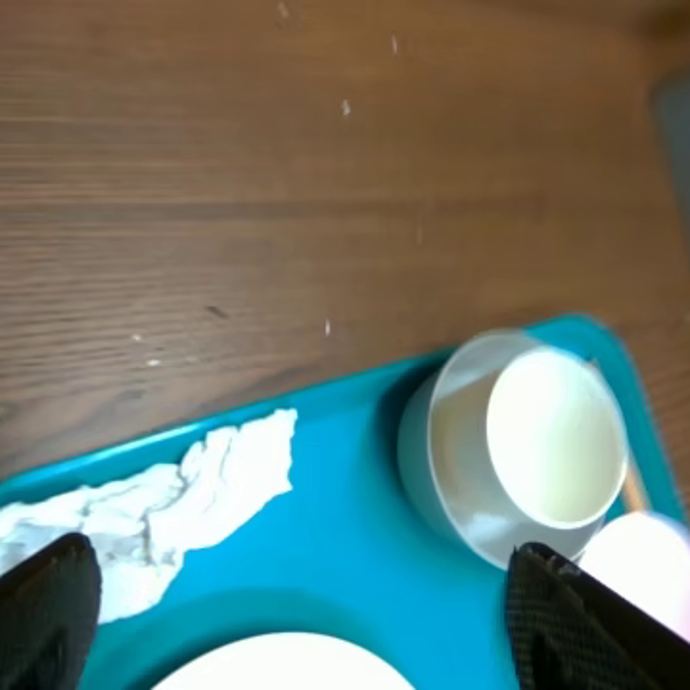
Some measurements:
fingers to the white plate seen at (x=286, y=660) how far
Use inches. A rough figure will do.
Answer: 8 inches
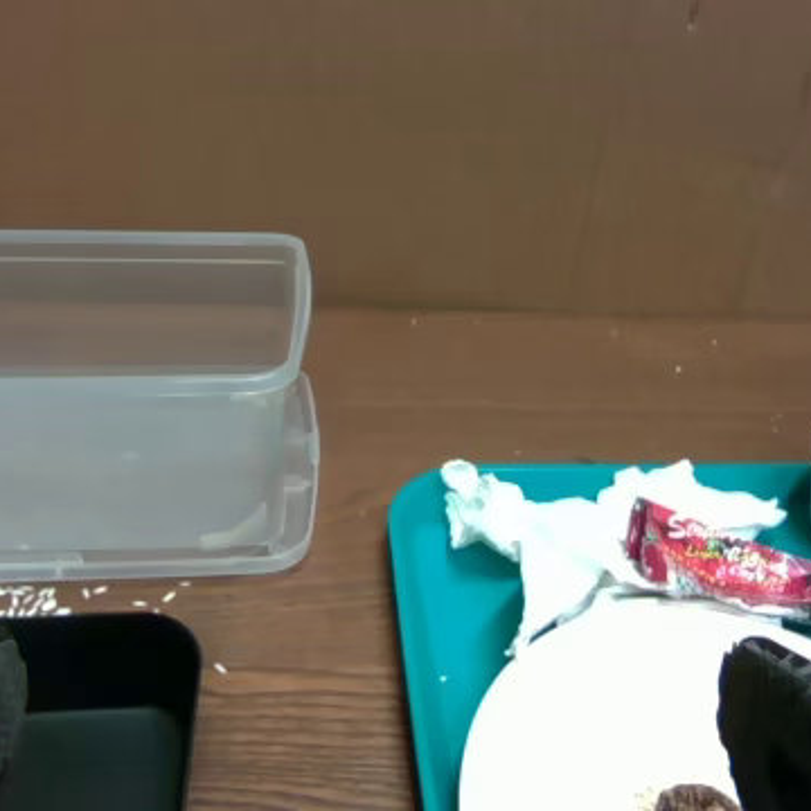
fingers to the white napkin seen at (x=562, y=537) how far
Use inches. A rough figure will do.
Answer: 10 inches
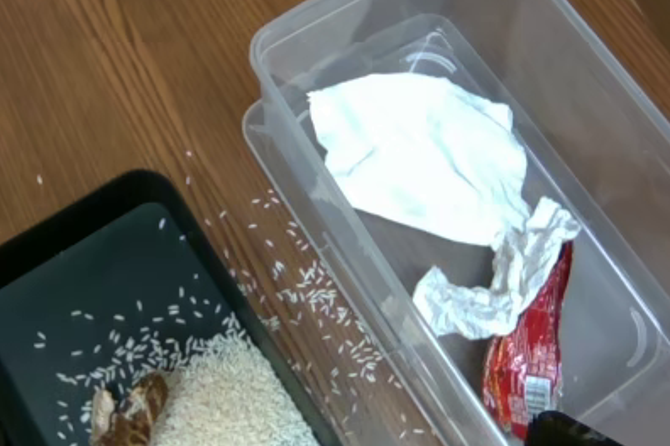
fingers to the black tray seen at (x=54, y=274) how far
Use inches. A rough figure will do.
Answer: 13 inches
